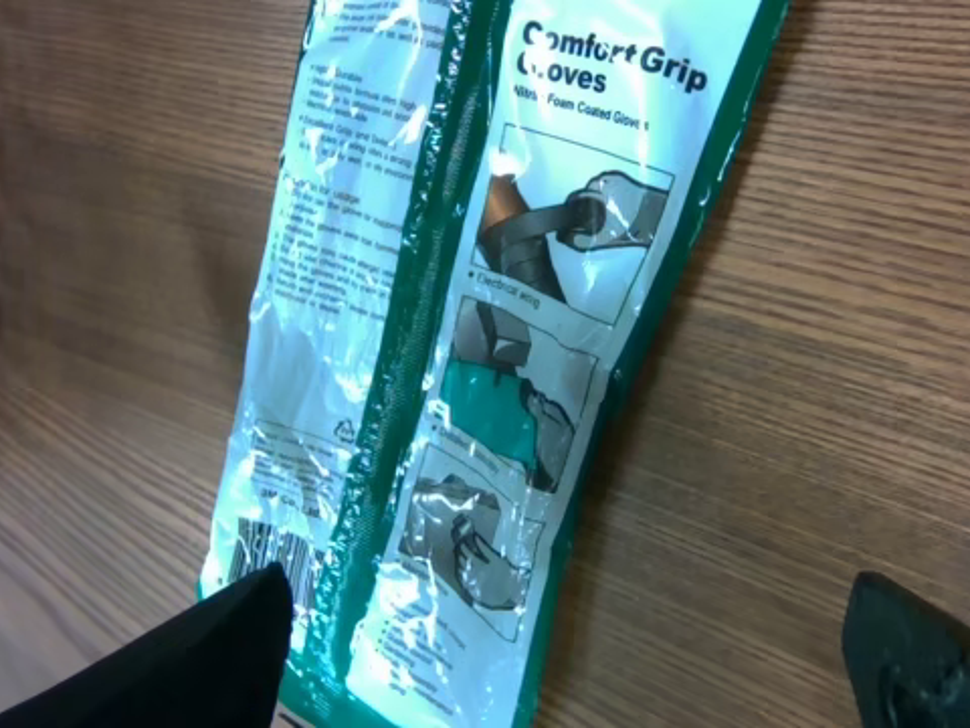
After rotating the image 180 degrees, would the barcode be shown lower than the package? no
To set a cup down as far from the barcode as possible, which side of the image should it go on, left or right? right
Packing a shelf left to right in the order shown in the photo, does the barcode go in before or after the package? before
